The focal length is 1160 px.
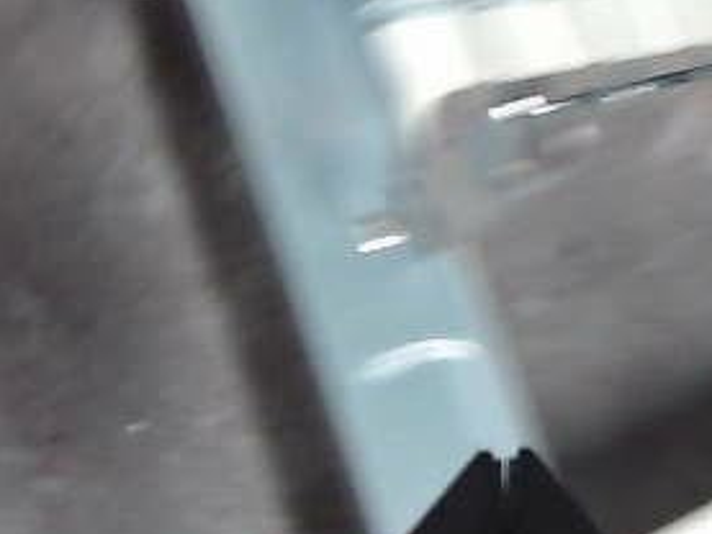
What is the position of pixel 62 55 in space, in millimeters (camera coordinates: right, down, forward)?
(-55, -40, 228)

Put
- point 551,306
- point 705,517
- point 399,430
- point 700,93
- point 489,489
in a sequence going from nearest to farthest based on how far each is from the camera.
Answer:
1. point 489,489
2. point 399,430
3. point 705,517
4. point 551,306
5. point 700,93

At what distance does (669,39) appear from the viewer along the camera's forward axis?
0.263 meters

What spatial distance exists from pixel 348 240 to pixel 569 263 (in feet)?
0.285

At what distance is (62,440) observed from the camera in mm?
210

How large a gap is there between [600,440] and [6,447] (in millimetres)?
123

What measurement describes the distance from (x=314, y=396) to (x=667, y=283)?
0.320ft

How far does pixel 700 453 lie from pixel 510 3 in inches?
4.50

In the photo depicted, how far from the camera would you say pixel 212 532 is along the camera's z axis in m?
0.217

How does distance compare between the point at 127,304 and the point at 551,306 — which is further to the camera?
the point at 551,306

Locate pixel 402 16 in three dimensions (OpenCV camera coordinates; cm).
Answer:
(0.9, -4.7, 21.9)

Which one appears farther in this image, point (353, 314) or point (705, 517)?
point (705, 517)

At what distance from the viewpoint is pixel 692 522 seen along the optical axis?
0.214 m

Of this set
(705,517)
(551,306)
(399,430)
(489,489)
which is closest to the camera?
(489,489)

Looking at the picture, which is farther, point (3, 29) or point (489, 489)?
point (3, 29)

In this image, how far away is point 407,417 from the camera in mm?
191

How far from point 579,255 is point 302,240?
0.097 metres

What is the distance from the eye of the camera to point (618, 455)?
25.9 cm

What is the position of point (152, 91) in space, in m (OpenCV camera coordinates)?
(-0.039, -0.035, 0.235)

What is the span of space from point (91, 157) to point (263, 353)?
49 mm

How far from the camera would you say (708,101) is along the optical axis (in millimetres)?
301

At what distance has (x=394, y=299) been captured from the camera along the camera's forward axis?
0.646ft

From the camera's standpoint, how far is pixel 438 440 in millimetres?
192
